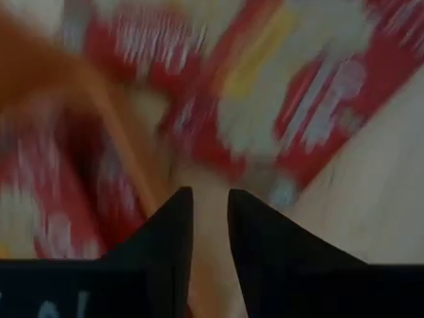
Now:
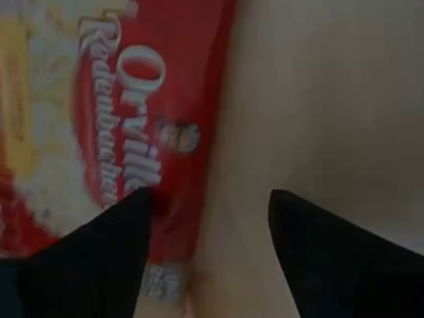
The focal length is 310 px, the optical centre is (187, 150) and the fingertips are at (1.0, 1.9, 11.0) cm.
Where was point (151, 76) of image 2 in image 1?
[357, 79]
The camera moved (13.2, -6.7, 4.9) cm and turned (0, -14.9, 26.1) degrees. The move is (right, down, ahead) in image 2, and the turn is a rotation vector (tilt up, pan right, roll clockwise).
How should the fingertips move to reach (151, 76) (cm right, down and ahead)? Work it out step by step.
Match in image 1: (357, 79)
Lens distortion: small
Corrected for the turn = (357, 79) rotated by (0, 14.9, -26.1) degrees = (416, -34)
Parallax in x = 416 - 151 = 265 px
Pixels from centre = 416 - 187 = 229 px
Depth = (focal length * move right - pixels from centre * move ahead) / parallax = (310 * 13.2 - 229 * 4.9) / 265 = (4092 - 1122.1) / 265 = 2969.9 / 265 = 11.2 cm
Right of the camera = (x - centre x) * depth / focal length = (151 - 187) * 11.2 / 310 = -1.3 cm
Down from the camera = (y - centre y) * depth / focal length = (76 - 150) * 11.2 / 310 = -2.7 cm
Offset = (right, down, depth) - fingertips = (-1.3, -2.7, 11.2) - (1.0, 1.9, 11.0) = (-2.3, -4.6, 0.2) cm
Between the fingers? no
